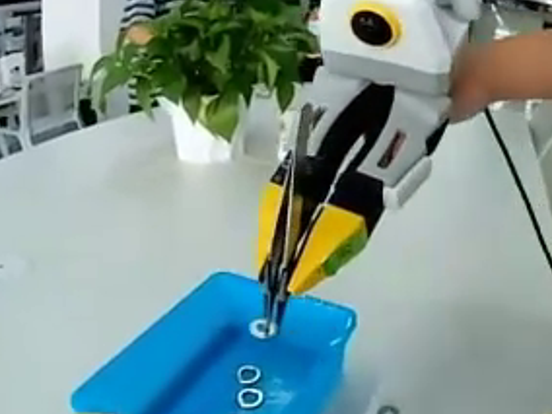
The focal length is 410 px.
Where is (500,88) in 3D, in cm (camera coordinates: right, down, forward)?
(15.0, -8.4, 24.1)

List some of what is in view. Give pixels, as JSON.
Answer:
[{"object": "small pale ring", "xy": [265, 327]}]

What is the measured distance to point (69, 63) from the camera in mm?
3121

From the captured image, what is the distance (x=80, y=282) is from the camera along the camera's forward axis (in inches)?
15.84

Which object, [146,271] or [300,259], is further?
[146,271]

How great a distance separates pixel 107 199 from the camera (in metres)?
0.608

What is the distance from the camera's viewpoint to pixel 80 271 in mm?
424

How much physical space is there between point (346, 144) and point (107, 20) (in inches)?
129.56

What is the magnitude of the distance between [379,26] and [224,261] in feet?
1.039

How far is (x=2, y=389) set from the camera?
0.258 m

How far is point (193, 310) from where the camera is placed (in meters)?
0.297

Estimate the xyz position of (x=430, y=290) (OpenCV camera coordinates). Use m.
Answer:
(0.153, 0.083, 0.382)

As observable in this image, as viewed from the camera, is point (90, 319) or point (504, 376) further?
point (90, 319)

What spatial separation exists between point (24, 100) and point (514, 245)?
2498 millimetres

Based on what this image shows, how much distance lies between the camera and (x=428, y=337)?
1.044 ft

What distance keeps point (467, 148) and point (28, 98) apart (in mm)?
2332

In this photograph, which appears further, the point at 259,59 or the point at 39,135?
the point at 39,135

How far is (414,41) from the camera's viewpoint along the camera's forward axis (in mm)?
180
